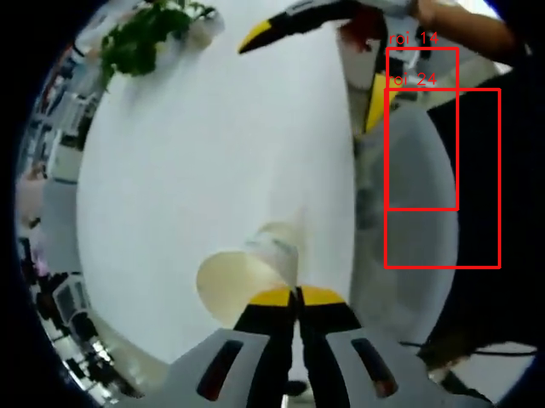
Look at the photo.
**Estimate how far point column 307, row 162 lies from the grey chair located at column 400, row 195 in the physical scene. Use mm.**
About 182 mm apart.

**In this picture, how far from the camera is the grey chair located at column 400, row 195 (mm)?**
274 mm, roughly.

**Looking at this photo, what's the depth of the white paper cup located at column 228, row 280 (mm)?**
Maybe 98 mm.

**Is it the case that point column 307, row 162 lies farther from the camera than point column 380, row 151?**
Yep.

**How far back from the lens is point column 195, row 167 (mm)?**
The camera is 345 mm from point column 195, row 167.

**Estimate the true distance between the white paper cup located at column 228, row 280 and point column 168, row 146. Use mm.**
415 mm

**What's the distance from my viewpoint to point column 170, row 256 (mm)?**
Depth: 343 mm.

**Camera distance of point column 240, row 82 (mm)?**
It's 345 mm away.

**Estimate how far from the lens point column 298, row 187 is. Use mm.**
Maybe 332 mm.

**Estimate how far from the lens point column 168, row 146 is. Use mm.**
Its depth is about 351 mm.

